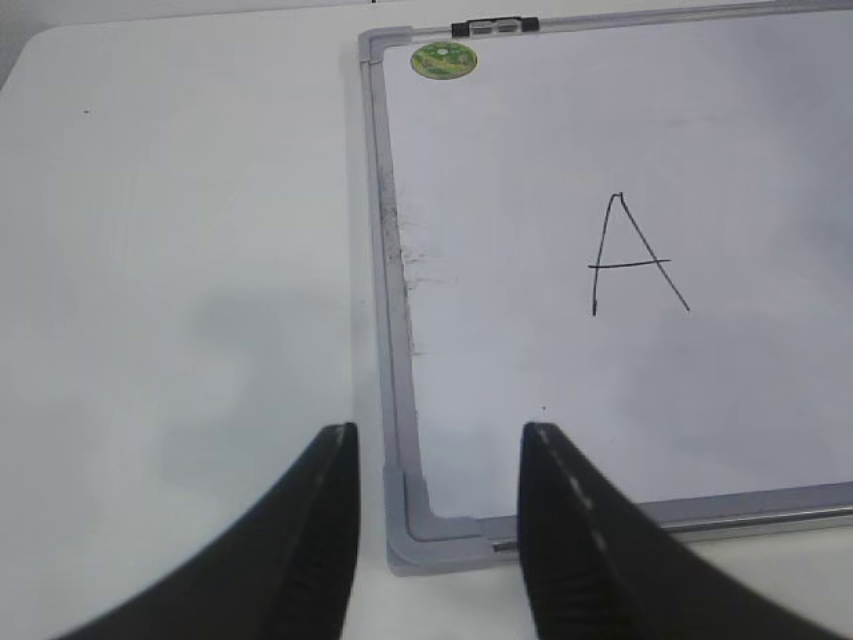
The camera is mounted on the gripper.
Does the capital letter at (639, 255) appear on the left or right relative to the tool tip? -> Right
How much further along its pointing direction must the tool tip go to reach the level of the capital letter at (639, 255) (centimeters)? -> Approx. 28.0cm
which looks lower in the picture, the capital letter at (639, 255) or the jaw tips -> The jaw tips
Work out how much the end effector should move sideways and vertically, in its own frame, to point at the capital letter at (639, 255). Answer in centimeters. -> Right 12.4cm and down 4.6cm
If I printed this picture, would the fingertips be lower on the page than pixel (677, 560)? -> No
